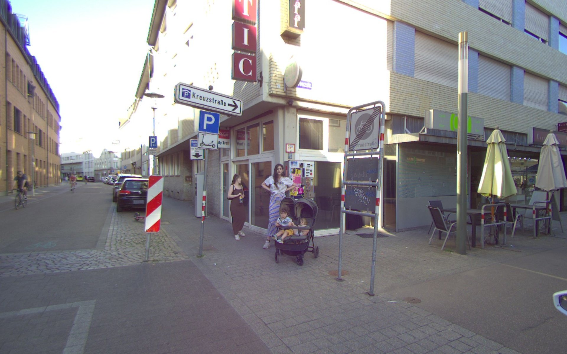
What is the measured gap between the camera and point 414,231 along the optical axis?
26.0 ft

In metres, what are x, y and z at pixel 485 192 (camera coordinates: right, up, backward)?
(4.64, -0.29, -6.75)

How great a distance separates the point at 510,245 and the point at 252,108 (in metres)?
6.50

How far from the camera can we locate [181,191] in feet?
59.5

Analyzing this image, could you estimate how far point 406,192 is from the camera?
8.49 metres

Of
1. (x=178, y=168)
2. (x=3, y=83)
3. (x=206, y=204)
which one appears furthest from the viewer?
(x=3, y=83)

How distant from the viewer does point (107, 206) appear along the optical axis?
1396 centimetres

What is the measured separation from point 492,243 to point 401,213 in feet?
7.55

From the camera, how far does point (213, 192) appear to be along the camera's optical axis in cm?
1107

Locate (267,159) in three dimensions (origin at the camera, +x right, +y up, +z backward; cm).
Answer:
(-46, 49, -742)

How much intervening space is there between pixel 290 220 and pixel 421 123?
15.9 feet

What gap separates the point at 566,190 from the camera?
15318 mm

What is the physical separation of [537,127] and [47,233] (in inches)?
710

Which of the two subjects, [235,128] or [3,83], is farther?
[3,83]

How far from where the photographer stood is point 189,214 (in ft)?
36.9

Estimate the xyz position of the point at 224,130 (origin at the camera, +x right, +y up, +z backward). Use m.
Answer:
(-2.00, 1.54, -9.56)

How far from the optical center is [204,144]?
5849mm

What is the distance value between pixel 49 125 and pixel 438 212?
5586 cm

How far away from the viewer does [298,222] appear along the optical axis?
17.8 ft

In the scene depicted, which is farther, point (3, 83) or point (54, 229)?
point (3, 83)

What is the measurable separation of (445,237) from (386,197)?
6.00 ft

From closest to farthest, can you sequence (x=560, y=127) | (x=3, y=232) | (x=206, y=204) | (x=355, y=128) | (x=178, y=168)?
(x=355, y=128), (x=3, y=232), (x=206, y=204), (x=560, y=127), (x=178, y=168)
